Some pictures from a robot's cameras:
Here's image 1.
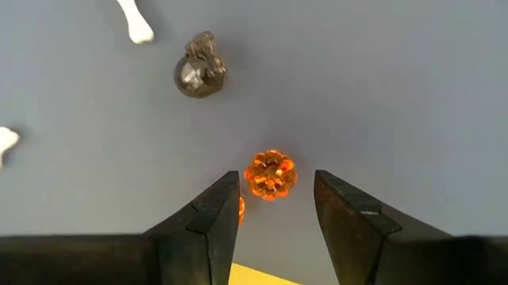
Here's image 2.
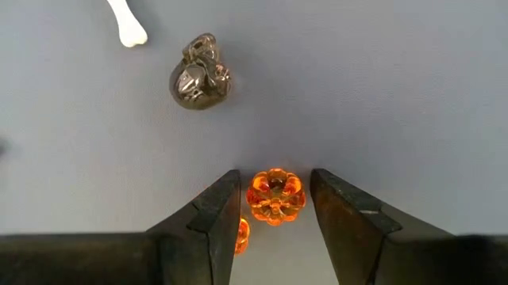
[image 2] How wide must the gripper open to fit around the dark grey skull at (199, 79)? 1.9 centimetres
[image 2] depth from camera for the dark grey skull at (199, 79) 7.7 centimetres
